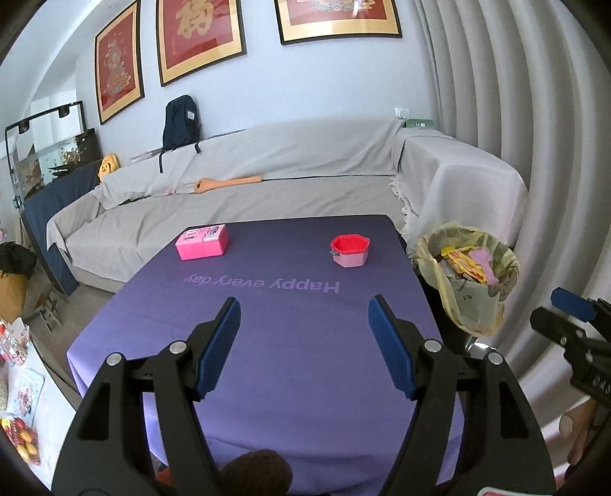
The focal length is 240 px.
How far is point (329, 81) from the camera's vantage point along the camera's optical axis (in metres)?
1.096

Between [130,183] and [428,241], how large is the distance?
188.9 cm

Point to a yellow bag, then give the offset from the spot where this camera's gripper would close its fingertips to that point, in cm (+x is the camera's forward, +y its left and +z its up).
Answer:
(467, 305), offset (18.5, -28.0, -7.0)

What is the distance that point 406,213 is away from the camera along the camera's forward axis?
2.158ft

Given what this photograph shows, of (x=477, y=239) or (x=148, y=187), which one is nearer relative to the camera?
(x=477, y=239)

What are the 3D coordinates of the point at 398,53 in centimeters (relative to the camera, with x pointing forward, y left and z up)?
(92.0, -54.3, 107.8)

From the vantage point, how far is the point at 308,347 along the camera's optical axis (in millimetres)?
264

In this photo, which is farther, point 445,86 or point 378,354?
point 445,86

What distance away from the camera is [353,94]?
111.3 centimetres

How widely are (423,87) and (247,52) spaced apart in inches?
41.98

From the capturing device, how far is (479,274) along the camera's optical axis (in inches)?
13.35

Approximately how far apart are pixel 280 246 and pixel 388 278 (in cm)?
23.8

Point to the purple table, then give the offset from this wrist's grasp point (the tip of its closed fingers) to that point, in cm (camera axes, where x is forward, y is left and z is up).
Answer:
(267, 374), offset (10.2, 4.0, -11.3)

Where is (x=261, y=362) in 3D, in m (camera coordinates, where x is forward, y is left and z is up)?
(0.248, 0.049, -0.140)

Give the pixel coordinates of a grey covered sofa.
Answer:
(267, 179)

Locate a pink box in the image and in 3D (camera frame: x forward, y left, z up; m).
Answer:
(202, 241), at (0.474, 0.217, 0.005)

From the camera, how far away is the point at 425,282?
0.406 m

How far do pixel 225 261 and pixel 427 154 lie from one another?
0.607 metres

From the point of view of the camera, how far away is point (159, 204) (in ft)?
3.702

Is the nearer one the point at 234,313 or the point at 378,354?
the point at 234,313

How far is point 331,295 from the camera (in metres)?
0.344

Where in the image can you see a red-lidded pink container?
(349, 250)
